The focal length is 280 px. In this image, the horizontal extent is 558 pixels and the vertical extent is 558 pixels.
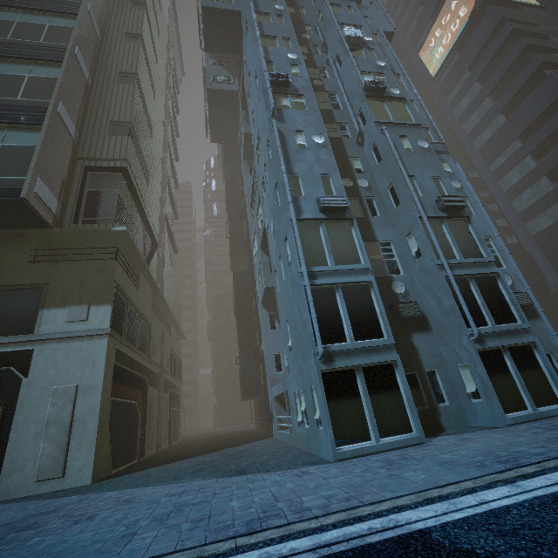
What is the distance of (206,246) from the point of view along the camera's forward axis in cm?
7438

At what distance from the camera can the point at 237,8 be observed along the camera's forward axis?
862 inches

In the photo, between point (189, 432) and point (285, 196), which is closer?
point (285, 196)

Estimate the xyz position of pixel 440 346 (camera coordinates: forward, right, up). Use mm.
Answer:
(11680, 6771, -2829)

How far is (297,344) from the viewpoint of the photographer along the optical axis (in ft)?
36.2

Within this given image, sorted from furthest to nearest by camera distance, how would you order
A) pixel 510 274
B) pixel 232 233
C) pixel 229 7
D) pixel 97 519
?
1. pixel 232 233
2. pixel 229 7
3. pixel 510 274
4. pixel 97 519

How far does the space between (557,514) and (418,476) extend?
2.44 metres

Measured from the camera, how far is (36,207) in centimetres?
1362

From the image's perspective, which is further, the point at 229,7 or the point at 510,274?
the point at 229,7

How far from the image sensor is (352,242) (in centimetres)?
1172

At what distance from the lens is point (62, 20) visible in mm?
19891

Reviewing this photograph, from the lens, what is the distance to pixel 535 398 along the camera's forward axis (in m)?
9.94

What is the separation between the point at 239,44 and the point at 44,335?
85.7ft

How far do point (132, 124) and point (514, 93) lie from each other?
3631 cm

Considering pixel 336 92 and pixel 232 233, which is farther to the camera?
pixel 232 233

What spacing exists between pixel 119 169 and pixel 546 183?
120ft

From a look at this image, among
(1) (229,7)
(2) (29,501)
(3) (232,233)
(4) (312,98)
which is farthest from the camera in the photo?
(3) (232,233)

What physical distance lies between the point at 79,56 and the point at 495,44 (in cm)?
3954

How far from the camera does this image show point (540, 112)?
85.8ft

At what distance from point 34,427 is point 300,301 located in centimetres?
1216

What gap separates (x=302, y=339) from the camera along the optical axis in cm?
1026

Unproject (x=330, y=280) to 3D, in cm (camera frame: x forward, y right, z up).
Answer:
(1046, 195, -5)

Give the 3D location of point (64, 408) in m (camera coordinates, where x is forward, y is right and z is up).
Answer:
(11.91, -9.17, -5.53)
